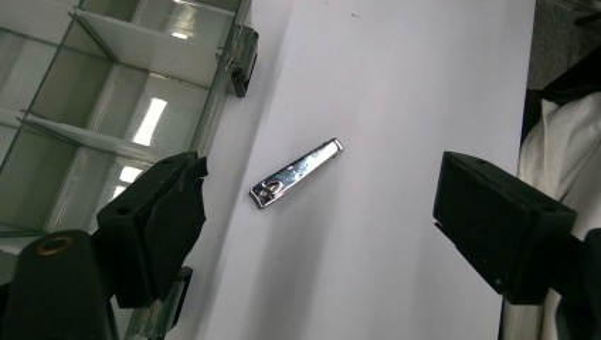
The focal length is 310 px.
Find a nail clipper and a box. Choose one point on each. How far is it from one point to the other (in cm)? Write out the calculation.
Nail clipper: at (296, 172), depth: about 16.2 cm
Box: at (213, 106), depth: about 13.1 cm
Offset across the image: about 4.5 cm
Depth offset = 16.2 - 13.1 = 3.1 cm
Total distance = sqrt(offset across the image^2 + depth offset^2) = sqrt(4.5^2 + 3.1^2) = 5.5 cm
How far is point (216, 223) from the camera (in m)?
0.159
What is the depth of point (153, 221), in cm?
7.2
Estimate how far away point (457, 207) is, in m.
0.091
